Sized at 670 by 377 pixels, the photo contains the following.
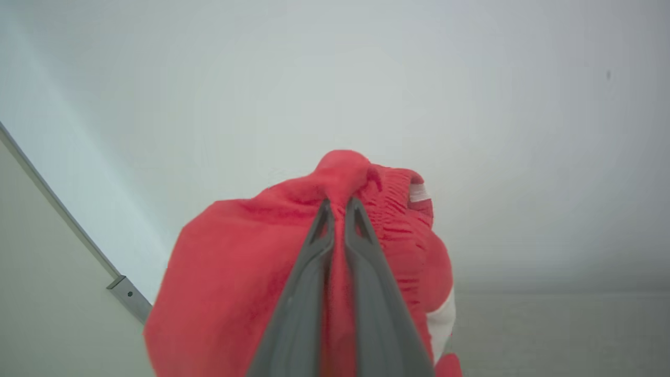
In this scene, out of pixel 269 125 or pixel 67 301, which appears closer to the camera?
pixel 269 125

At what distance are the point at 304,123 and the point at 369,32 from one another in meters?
0.170

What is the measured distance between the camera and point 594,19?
277mm

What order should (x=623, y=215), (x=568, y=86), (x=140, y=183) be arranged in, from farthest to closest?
(x=140, y=183)
(x=623, y=215)
(x=568, y=86)

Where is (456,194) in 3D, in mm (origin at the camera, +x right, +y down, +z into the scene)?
(199, -10, 425)

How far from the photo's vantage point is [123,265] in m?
0.648

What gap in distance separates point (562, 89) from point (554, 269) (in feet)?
1.017

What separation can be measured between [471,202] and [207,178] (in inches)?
21.21

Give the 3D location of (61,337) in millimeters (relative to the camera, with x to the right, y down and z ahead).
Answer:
(-603, 299, 507)

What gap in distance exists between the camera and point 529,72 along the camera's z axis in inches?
12.62

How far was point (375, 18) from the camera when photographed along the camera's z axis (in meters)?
0.340

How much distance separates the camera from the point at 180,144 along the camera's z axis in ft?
1.766

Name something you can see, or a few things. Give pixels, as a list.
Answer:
- garment (235, 273)

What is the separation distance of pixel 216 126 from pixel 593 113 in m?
0.601

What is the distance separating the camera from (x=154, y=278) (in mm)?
724

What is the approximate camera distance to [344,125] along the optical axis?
42.2 cm

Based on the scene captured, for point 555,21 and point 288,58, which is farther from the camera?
point 288,58

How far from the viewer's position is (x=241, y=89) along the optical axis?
1.444 feet
